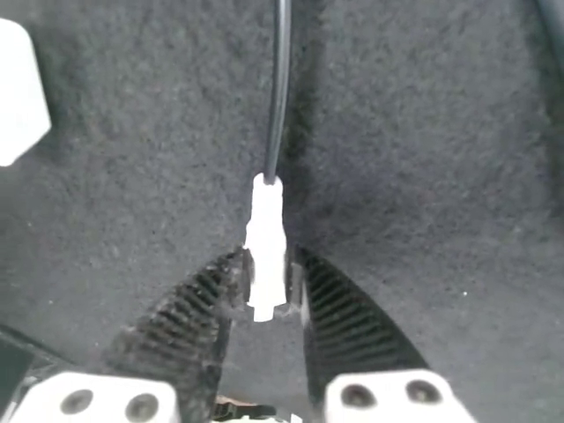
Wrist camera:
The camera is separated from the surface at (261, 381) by 0.20 metres.
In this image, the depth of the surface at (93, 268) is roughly 0.15 metres.
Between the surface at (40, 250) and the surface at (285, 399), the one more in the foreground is the surface at (40, 250).
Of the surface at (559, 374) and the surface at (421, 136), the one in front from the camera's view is the surface at (421, 136).
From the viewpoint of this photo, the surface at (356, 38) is 0.09 metres away.
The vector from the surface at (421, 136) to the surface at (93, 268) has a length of 0.12 metres.
